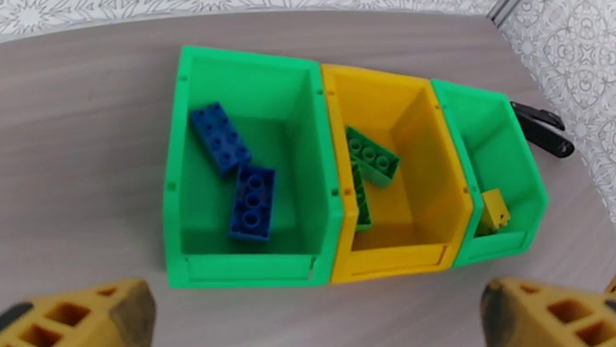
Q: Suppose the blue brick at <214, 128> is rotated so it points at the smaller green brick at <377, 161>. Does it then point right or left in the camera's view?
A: right
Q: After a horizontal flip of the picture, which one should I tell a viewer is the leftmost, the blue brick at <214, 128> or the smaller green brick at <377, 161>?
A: the smaller green brick
